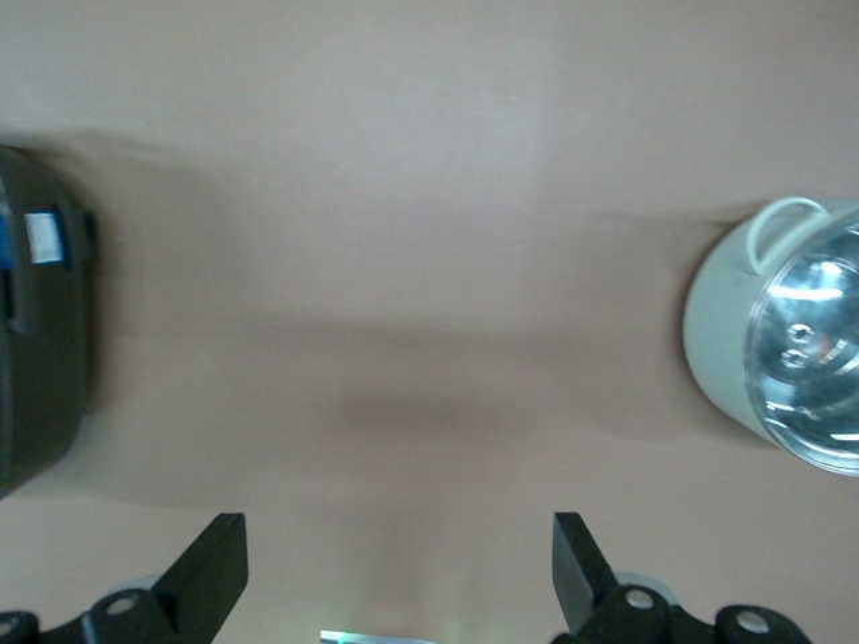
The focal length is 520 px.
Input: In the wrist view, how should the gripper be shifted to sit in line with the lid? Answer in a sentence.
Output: That's 33 centimetres right and 3 centimetres up.
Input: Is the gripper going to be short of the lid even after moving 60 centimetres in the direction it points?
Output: No.
